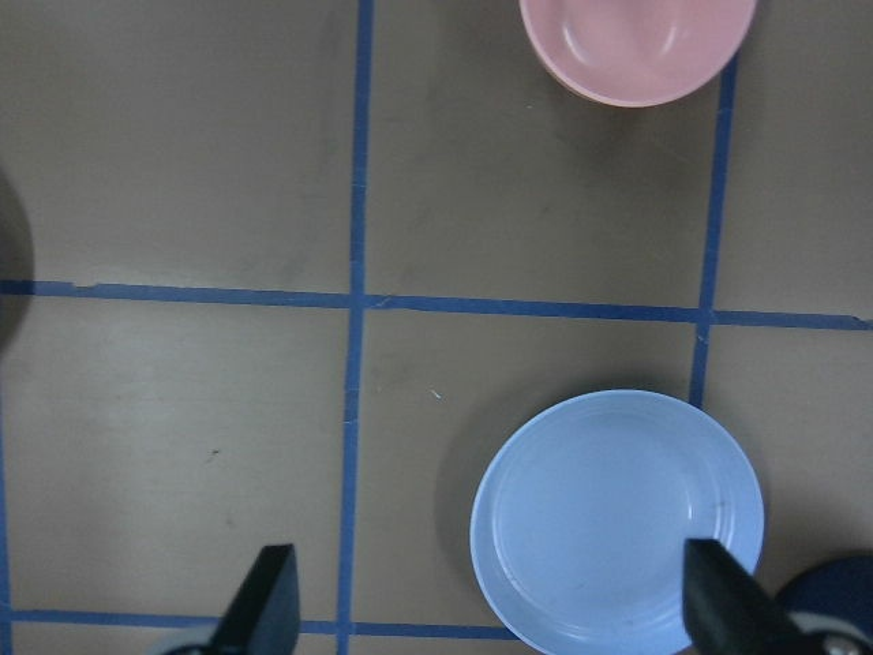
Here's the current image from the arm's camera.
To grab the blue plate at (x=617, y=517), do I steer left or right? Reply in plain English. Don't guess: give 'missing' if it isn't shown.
Right, that's it.

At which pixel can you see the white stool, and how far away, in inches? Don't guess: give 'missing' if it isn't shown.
missing

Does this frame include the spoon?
no

